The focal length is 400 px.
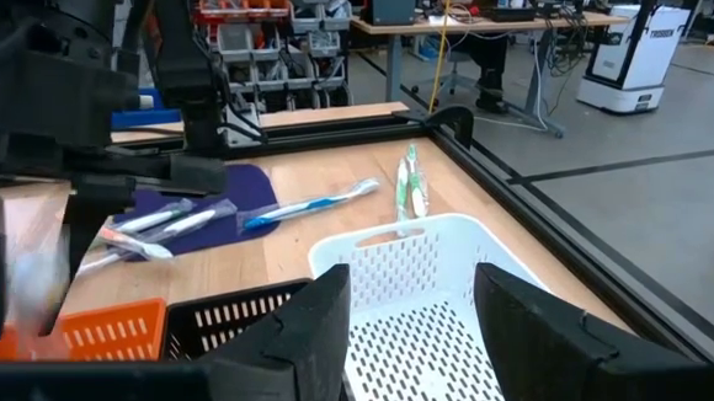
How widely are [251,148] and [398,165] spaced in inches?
8.90

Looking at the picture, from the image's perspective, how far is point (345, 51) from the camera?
2178mm

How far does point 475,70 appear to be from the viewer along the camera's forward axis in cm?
343.1

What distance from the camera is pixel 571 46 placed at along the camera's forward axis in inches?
113.74

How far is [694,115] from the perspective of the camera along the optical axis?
3169mm

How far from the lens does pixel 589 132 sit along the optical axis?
2872 mm

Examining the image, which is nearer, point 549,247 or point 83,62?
point 83,62

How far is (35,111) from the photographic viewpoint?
0.16 m

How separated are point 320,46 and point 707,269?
207.6cm

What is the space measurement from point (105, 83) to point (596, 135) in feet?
10.73

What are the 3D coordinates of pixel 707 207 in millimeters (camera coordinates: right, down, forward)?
(1880, 36, 2035)

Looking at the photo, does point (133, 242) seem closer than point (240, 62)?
Yes

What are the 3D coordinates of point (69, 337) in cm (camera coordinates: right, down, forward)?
(-20.8, 10.0, 29.0)

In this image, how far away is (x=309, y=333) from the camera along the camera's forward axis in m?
0.07

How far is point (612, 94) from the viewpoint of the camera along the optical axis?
3096mm

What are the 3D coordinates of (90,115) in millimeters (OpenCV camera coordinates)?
(-111, -36, 170)

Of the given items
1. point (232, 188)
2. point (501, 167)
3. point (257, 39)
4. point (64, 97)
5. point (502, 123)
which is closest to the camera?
point (64, 97)

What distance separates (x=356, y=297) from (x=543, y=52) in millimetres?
2937

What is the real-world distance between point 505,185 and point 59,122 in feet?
1.55

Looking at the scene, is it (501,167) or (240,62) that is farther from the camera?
(501,167)

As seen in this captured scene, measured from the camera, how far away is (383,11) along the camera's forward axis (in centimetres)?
203.8

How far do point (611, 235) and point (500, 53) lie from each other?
1.59 metres

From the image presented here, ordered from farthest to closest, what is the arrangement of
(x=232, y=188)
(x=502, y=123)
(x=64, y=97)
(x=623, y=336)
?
1. (x=502, y=123)
2. (x=232, y=188)
3. (x=64, y=97)
4. (x=623, y=336)
